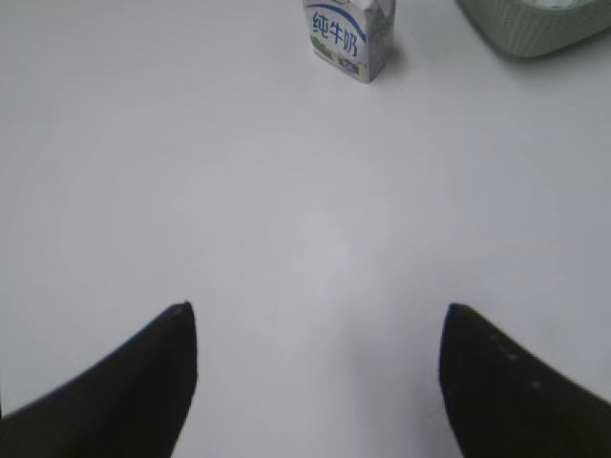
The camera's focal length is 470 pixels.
### If I'm looking through this camera, how far away is the spot at pixel (x=272, y=62)? Spell it out.
Forty-four centimetres

### Give me the range from the camera to the spot at pixel (x=355, y=331). Spell it out.
Thirty-seven centimetres

### Assess if the spot at pixel (x=337, y=295) is at a larger distance from the camera than the spot at pixel (x=66, y=94). True or false?
False

### Is it the spot at pixel (x=60, y=23) or the spot at pixel (x=287, y=364) that's closer to the camera?
The spot at pixel (x=287, y=364)

### The spot at pixel (x=294, y=48) is how far from the camera? Spell it out.
Forty-four centimetres

